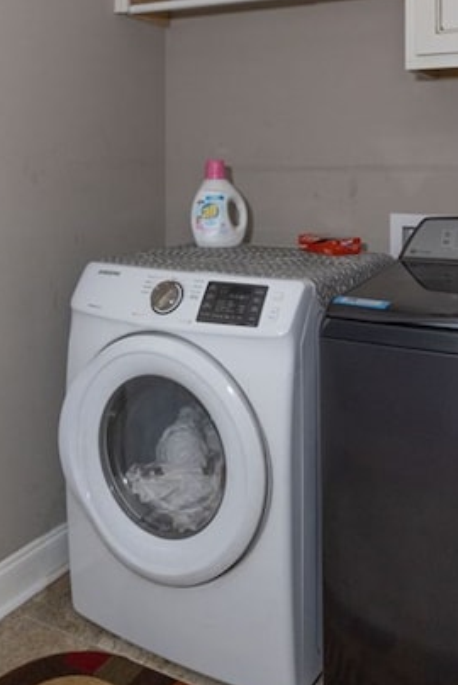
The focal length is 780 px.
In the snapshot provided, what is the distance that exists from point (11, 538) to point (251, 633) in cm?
76

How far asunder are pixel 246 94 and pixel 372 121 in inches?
17.8

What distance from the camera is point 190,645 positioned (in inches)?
81.3

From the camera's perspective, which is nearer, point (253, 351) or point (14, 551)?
point (253, 351)

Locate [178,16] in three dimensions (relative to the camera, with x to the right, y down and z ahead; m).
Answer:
(-0.17, -1.14, 2.56)

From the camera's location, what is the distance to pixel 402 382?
60.8 inches

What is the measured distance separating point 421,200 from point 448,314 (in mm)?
927

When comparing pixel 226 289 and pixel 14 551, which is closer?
pixel 226 289

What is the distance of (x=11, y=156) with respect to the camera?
208 centimetres

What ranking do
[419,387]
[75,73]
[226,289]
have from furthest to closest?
[75,73] > [226,289] > [419,387]

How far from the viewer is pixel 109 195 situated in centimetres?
249

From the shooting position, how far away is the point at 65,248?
92.0 inches

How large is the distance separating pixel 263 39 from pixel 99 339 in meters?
1.17

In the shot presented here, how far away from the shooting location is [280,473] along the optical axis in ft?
5.95

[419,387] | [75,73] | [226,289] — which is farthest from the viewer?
[75,73]

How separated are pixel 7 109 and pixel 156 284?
25.8 inches

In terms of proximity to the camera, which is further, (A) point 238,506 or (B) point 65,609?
(B) point 65,609

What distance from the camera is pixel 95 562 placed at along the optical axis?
2185 mm

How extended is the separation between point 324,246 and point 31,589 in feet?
4.23

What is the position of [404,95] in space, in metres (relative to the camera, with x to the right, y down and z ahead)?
(0.54, -0.75, 2.28)

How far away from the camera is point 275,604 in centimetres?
191

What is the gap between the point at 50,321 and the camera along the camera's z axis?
7.65 ft

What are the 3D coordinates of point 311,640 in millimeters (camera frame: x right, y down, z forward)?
(188, 658, 2022)
